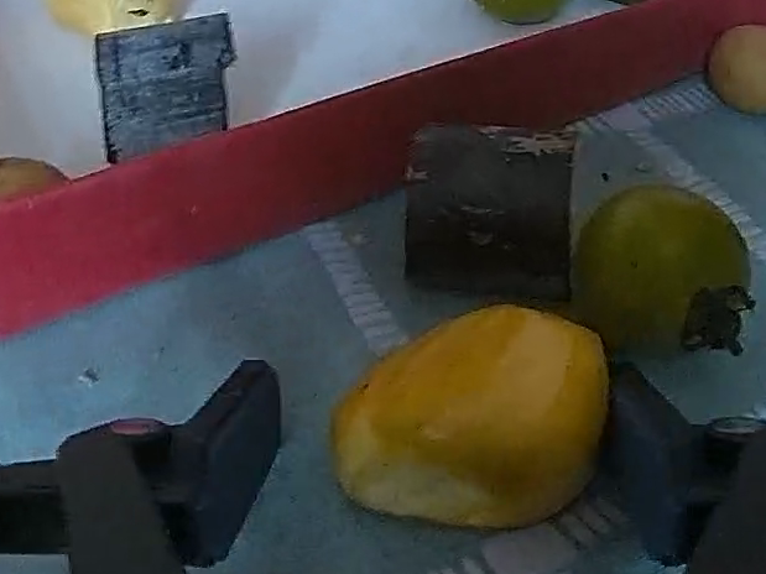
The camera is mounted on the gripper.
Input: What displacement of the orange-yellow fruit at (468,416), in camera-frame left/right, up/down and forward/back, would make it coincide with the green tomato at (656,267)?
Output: 3.5 cm right, 1.9 cm up and 2.9 cm forward
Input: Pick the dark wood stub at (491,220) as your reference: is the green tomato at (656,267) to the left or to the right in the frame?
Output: right
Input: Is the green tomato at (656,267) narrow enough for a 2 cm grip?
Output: nope
